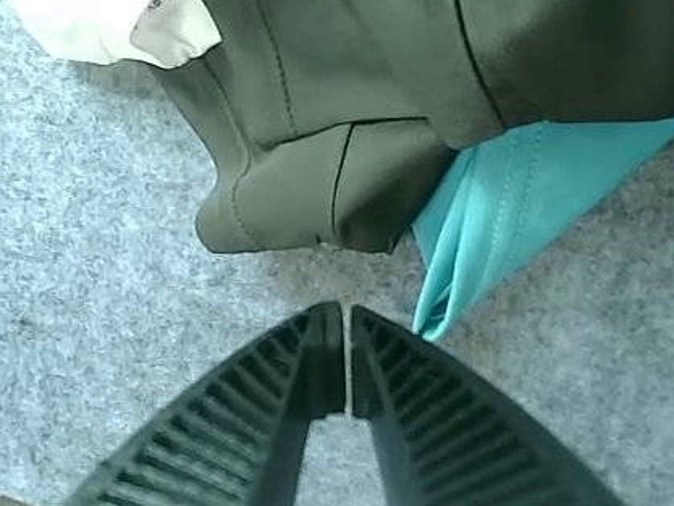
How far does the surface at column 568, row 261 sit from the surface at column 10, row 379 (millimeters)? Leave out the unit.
196
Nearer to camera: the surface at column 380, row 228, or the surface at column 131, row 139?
surface at column 380, row 228
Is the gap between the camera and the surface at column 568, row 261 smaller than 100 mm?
No
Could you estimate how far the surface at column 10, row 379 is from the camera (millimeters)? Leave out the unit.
270
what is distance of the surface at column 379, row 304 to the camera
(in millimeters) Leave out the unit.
219
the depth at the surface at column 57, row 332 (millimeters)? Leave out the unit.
259
